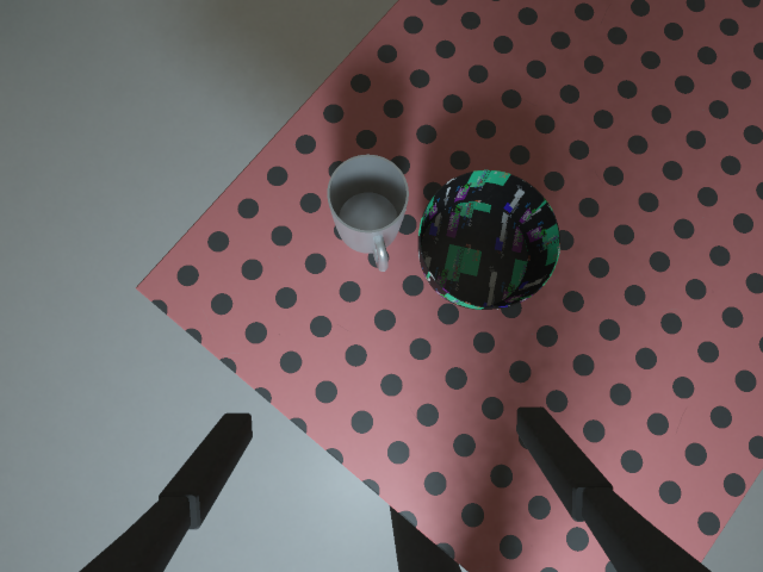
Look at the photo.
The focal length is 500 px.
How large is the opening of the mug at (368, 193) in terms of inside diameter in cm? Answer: 7.5
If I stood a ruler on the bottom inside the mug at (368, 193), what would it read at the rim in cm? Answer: 9.7
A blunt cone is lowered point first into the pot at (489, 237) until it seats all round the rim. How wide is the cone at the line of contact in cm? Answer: 14.2
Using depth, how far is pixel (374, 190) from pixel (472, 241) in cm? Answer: 12.9
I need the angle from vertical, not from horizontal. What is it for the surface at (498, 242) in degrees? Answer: 90
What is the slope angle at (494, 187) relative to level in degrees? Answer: 84
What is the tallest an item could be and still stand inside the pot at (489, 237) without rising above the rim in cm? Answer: 7.7
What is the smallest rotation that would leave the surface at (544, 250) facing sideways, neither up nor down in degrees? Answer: 6
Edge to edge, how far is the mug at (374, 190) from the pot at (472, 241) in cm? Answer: 1.8
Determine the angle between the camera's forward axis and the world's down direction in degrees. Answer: 9
